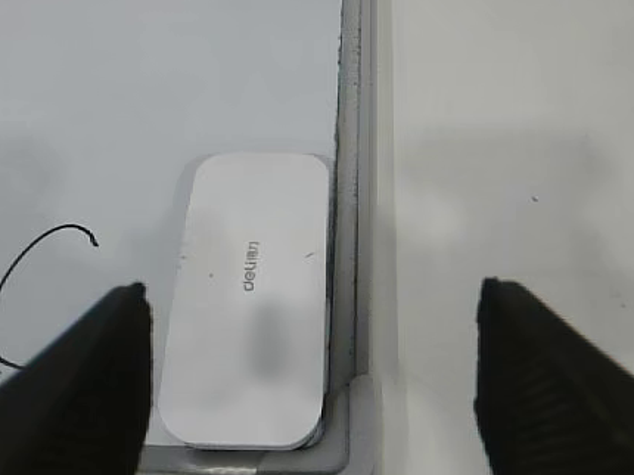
- Find the distance between the spot at (593, 471) and the spot at (105, 345). (in millimetres) Just the number.
= 62
- What is the distance between the spot at (280, 149) and the spot at (423, 328), measured point to point in millimetres? Just the number.
= 112
- Of the two, the spot at (323, 251) and the spot at (530, 419), which is closest to the camera?
= spot at (530, 419)
